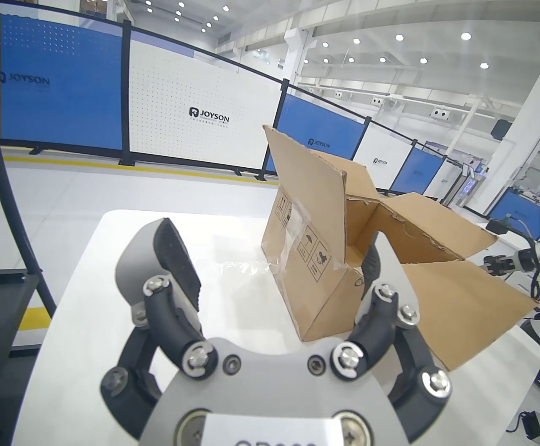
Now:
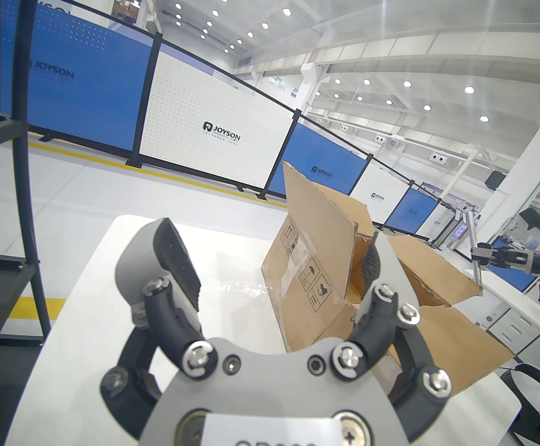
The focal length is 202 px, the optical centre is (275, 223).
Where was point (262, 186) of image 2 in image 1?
[259, 166]
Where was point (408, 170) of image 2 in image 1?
[409, 130]
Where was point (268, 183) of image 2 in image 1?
[265, 162]
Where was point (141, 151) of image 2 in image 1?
[131, 148]
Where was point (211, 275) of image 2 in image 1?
[209, 259]
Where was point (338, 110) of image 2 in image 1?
[329, 75]
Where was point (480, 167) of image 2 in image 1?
[484, 117]
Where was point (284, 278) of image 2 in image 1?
[283, 252]
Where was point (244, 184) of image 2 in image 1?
[241, 168]
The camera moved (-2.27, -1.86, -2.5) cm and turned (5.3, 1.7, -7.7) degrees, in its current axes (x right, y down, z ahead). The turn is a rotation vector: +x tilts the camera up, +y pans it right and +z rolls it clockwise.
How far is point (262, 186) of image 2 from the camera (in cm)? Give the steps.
Match in image 1: (259, 166)
Lens distortion: small
Corrected for the turn = (259, 166) rotated by (-5.3, -1.7, 7.7) degrees = (260, 184)
Parallax in x = 260 - 262 = -2 px, too small to triangulate
Estimated depth ~ 269.9 cm
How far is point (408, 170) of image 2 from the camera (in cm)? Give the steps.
Match in image 1: (409, 130)
Lens distortion: small
Corrected for the turn = (409, 130) rotated by (-5.3, -1.7, 7.7) degrees = (406, 170)
Parallax in x = 406 - 408 = -2 px, too small to triangulate
Estimated depth ~ 676.7 cm
